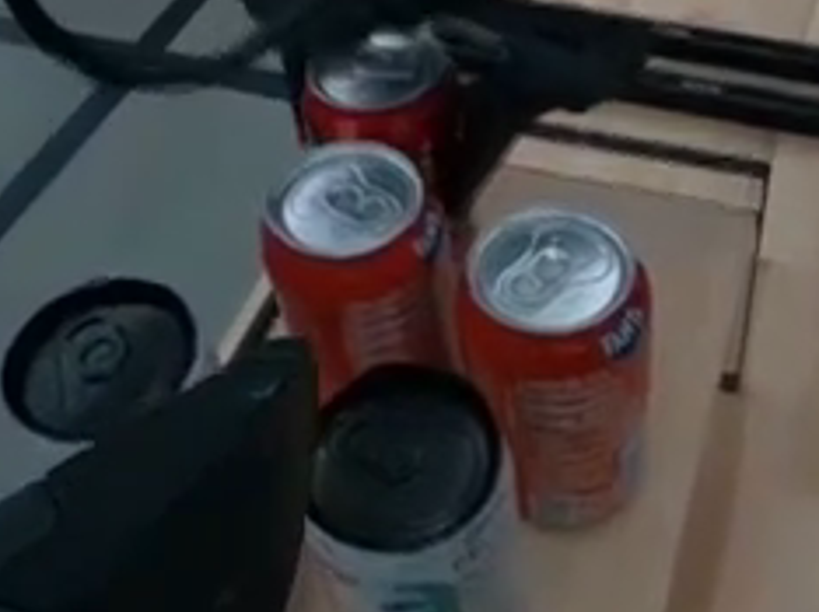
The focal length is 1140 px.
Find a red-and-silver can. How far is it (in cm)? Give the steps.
Pixel: (355, 229)
Endpoints: (273, 287), (441, 238)
Size in the image = sqrt((441 - 273)**2 + (287 - 238)**2) = 175 px
Actual size ~ 5.9 cm
Depth = focal length * actual size / size in the image = 1140 * 5.9 / 175 = 38.4 cm
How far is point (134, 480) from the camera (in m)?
0.074
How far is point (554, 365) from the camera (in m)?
0.351
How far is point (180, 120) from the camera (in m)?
2.096
